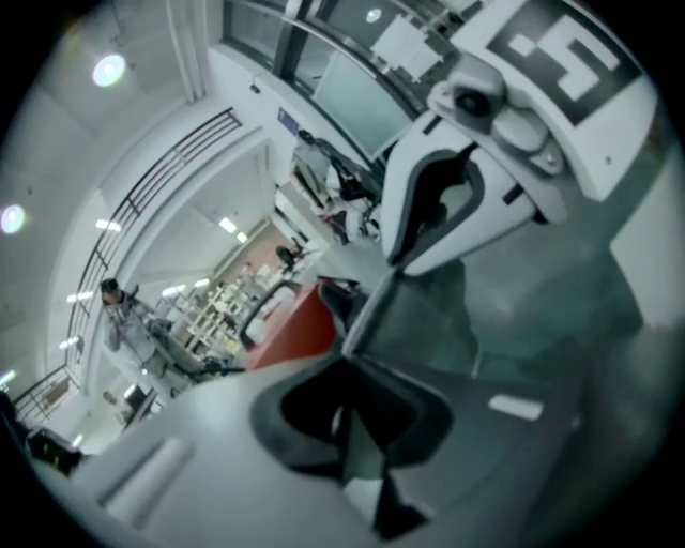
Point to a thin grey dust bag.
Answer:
(429, 310)

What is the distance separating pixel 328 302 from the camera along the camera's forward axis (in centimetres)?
18.4

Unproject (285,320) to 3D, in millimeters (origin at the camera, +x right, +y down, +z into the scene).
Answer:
(-79, 64, 207)

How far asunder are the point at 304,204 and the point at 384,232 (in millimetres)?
3213

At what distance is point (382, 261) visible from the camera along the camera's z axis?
1.131 meters

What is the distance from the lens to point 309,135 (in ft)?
5.063

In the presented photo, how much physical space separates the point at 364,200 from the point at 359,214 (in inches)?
9.89

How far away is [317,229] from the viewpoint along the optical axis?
10.260 feet

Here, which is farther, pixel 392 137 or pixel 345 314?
pixel 392 137

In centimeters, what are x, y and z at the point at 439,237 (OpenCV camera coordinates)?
(6.4, -2.5, 9.8)

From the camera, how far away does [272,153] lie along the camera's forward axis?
2596 mm

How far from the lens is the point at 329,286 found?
188 millimetres

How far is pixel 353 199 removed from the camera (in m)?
1.826

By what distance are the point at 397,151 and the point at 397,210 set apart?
1.75 inches

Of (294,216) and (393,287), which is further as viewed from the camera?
(294,216)

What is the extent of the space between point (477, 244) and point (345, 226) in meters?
2.081

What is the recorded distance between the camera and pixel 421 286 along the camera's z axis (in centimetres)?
13.6
